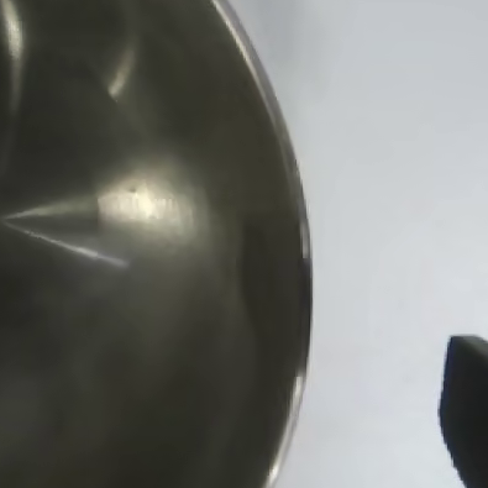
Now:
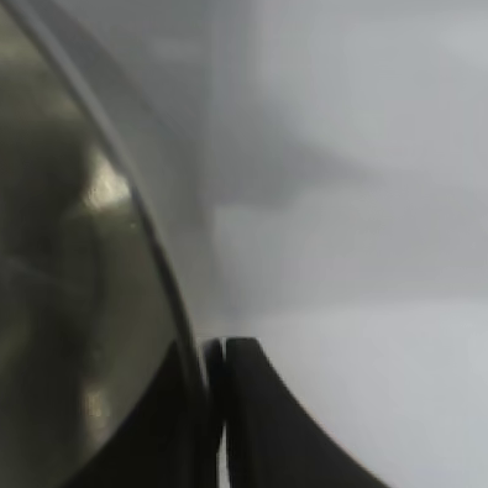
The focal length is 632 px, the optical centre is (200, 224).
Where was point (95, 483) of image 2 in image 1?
on the gripper
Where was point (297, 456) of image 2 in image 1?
on the gripper
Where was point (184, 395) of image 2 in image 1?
on the gripper
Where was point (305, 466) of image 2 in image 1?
on the gripper
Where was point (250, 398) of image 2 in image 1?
on the gripper
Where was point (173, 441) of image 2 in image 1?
on the gripper
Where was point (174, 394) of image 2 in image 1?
on the gripper
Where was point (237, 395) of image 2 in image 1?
on the gripper
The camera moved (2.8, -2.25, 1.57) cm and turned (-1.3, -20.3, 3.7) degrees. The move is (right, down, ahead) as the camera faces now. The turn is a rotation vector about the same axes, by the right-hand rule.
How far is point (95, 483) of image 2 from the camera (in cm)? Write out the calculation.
Match in image 1: it moves with the camera, so can't triangulate
Estimated depth ≈ 7.3 cm
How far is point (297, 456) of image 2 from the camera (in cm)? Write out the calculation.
Match in image 1: it moves with the camera, so can't triangulate
Estimated depth ≈ 7.9 cm
